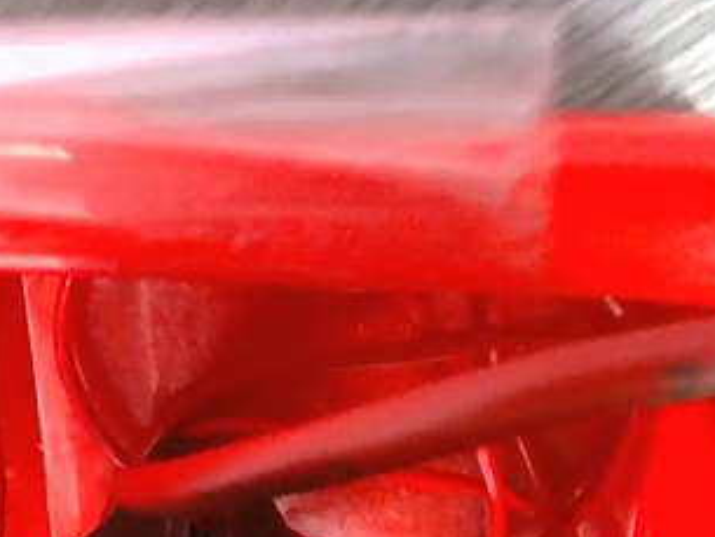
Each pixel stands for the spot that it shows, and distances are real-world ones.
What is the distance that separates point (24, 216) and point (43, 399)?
8.6 centimetres

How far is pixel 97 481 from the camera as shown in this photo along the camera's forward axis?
14.4cm

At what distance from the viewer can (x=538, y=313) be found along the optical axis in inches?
5.21

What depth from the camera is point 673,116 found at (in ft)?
0.43

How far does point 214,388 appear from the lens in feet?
0.46

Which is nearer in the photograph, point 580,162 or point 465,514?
point 580,162

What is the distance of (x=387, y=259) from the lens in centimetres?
6.4

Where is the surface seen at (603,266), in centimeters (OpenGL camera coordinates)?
(1.6, 0.0, -6.5)

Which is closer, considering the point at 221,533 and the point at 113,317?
the point at 221,533

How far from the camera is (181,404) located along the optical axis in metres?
0.14

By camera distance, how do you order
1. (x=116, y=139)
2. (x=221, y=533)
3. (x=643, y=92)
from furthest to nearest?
(x=643, y=92)
(x=221, y=533)
(x=116, y=139)

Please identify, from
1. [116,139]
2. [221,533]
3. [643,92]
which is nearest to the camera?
[116,139]

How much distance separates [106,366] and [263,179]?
0.285 feet

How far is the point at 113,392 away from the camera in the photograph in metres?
0.14

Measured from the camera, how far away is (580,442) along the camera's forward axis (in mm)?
139

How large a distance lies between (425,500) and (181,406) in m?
0.04

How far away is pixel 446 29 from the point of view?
0.13m

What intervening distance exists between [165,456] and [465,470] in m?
0.05

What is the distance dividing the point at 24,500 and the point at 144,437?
0.94 inches

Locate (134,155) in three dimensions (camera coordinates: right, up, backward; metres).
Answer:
(-0.015, 0.007, -0.060)

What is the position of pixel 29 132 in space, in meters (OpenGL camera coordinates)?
(-0.022, 0.009, -0.059)

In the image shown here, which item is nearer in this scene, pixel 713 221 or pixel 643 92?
pixel 713 221
